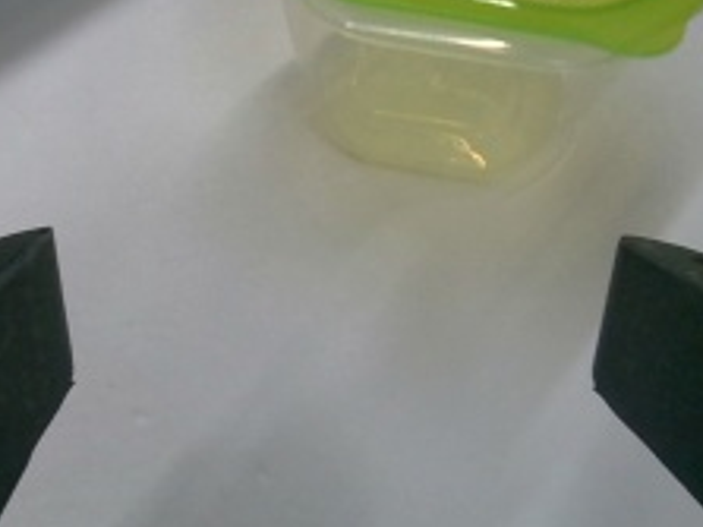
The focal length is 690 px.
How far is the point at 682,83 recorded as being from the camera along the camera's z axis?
204 millimetres

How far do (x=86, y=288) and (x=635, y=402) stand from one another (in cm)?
11.6

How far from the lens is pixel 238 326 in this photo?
152 millimetres

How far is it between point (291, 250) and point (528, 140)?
0.236 ft

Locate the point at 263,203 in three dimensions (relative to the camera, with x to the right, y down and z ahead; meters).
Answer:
(-0.023, -0.015, 0.171)

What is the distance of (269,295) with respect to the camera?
0.517 feet

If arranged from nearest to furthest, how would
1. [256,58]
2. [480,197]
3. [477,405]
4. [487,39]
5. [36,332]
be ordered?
[36,332] < [487,39] < [477,405] < [480,197] < [256,58]

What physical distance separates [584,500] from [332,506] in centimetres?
5.0

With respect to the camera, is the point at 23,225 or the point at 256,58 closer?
the point at 23,225

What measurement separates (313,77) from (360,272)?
2.57 inches

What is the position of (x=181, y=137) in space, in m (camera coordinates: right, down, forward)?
(-0.046, -0.034, 0.181)

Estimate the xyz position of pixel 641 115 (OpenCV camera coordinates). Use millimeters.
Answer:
(78, -40, 196)

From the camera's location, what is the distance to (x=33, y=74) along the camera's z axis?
0.190m

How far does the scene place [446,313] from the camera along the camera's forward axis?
0.158 m

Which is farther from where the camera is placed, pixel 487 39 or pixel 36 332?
pixel 487 39

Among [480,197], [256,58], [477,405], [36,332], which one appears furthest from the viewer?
[256,58]

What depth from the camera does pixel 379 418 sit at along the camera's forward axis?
5.66 inches

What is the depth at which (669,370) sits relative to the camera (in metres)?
0.092

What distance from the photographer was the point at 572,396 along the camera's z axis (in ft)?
0.492

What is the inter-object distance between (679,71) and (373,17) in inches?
4.82

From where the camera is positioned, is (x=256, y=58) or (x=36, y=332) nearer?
(x=36, y=332)

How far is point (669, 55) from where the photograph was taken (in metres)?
0.210
